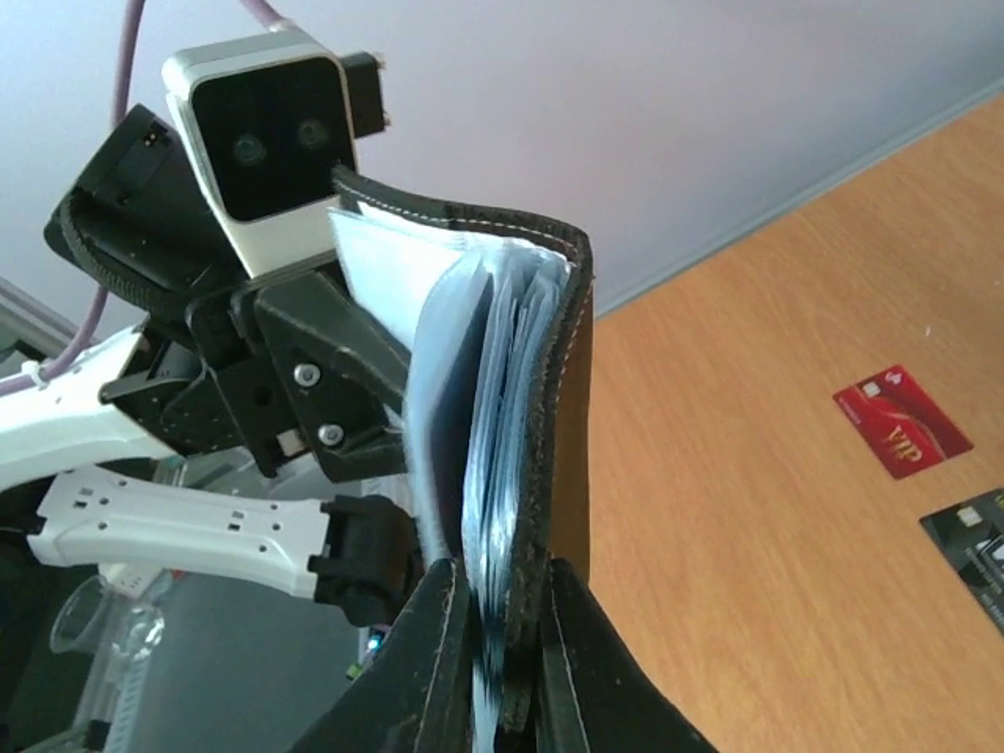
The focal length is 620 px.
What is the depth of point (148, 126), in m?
0.22
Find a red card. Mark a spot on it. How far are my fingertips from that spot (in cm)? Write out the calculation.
Where the fingertips would meet: at (501, 590), depth ≈ 9.5 cm
Red card: at (894, 414), depth ≈ 45.0 cm
Forward = object depth − fingertip depth = 45.0 − 9.5 = 35.5 cm
Right of the fingertips ≈ 29.2 cm
Down from the fingertips ≈ -0.2 cm
Straight-line distance = √(forward² + right² + down²) = √(35.5² + 29.2² + (-0.2)²) = 46.0 cm
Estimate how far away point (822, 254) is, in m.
0.57
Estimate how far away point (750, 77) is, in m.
0.60
